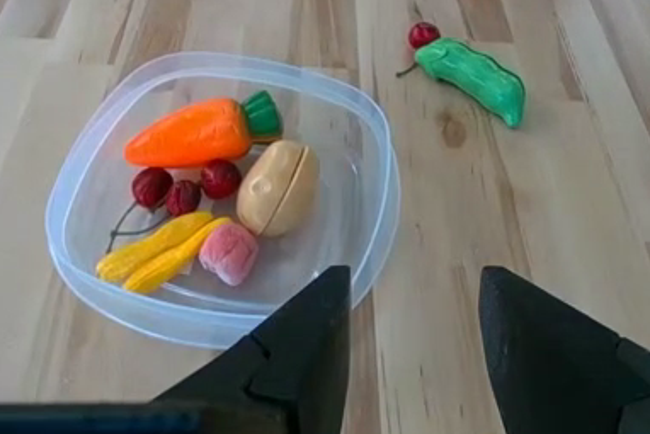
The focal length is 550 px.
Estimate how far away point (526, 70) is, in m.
0.452
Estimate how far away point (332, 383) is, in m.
0.082
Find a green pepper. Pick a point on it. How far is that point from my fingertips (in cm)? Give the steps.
Where the fingertips would meet: at (426, 296), depth ≈ 11.0 cm
Green pepper: at (456, 65), depth ≈ 41.3 cm
Ahead = object depth - fingertip depth = 41.3 - 11.0 = 30.3 cm
Right of the fingertips ≈ 5.1 cm
Down from the fingertips ≈ -12.0 cm
Total distance = √(ahead² + right² + down²) = √(30.3² + 5.1² + (-12.0)²) = 33.0 cm
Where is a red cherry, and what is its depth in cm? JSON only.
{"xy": [222, 177], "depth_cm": 31.6}
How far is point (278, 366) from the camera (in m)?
0.065
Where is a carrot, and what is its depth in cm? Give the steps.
Location: (210, 131)
Edge pixels: (126, 147), (280, 118)
Span in the image = √((280 - 126)² + (147 - 118)²) = 157 px
Physical span ≈ 9.0 cm
Distance from the camera = focal length × physical span / span in the image = 550 × 9.0 / 157 = 31.5 cm
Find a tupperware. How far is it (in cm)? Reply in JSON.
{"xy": [198, 312], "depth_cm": 28.4}
